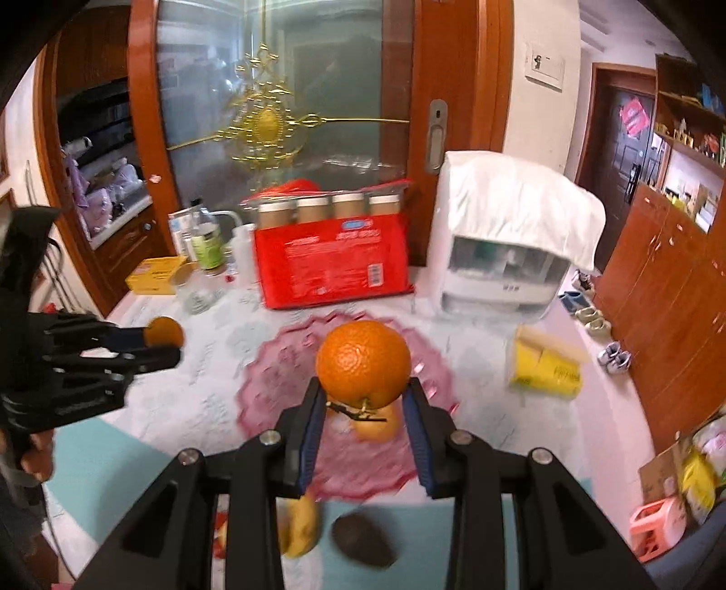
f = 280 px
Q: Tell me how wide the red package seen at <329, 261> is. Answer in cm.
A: 15.0 centimeters.
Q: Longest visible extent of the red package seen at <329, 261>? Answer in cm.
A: 27.8 centimeters.
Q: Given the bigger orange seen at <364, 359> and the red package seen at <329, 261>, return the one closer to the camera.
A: The bigger orange.
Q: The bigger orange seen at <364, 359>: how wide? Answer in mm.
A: 38 millimeters.
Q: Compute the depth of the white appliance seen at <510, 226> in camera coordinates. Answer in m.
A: 0.340 meters.
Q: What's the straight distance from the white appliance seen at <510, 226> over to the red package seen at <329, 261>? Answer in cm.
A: 30.6 centimeters.
